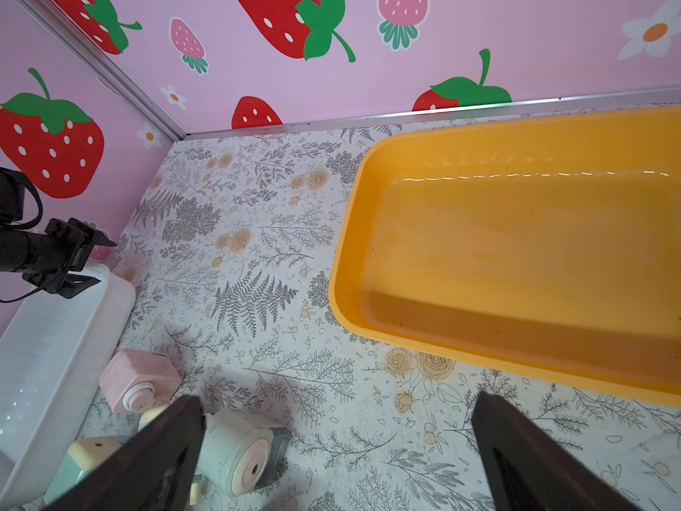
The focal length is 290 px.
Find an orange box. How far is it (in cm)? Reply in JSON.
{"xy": [553, 248], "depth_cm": 31.9}
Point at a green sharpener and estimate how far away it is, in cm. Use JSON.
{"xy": [238, 451], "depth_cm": 27.0}
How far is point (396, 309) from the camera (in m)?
0.358
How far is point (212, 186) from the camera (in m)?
0.618
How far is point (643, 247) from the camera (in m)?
0.289
